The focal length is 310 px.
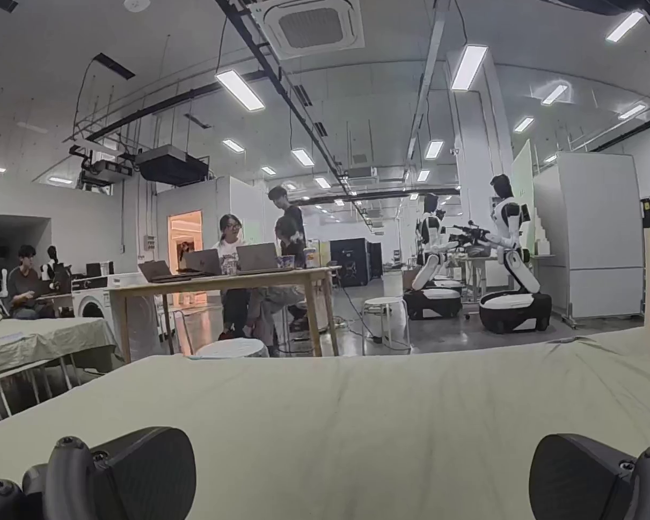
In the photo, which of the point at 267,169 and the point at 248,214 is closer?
the point at 248,214

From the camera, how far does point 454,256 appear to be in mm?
3471

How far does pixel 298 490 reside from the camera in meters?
0.334

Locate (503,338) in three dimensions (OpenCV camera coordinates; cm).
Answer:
(158.4, 68.8, 233.9)

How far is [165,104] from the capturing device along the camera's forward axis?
434.4 centimetres

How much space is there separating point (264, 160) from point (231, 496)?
902.9cm

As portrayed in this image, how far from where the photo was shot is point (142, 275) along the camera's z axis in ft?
7.990

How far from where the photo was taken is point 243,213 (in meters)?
7.462

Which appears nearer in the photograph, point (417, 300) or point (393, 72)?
point (417, 300)

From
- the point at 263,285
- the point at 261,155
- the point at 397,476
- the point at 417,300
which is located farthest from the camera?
the point at 261,155

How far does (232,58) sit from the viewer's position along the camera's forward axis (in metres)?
4.867

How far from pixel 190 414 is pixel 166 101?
210.40 inches

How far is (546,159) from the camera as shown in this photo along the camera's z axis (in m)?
6.440

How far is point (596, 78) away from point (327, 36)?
680.8 cm

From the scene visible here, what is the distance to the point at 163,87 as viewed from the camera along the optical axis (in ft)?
17.868

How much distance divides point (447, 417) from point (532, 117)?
8.515 metres

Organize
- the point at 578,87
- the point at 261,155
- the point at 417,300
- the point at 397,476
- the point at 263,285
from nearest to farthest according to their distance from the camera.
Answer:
the point at 397,476
the point at 263,285
the point at 417,300
the point at 578,87
the point at 261,155

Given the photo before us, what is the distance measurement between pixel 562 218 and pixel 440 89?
5149 mm

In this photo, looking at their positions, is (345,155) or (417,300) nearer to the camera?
(417,300)

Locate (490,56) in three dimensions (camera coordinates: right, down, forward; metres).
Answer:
(3.300, -4.459, 4.953)

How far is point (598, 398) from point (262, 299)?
8.090 ft

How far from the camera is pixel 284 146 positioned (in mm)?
8211

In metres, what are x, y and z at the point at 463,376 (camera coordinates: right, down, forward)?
(0.336, 0.284, 0.657)
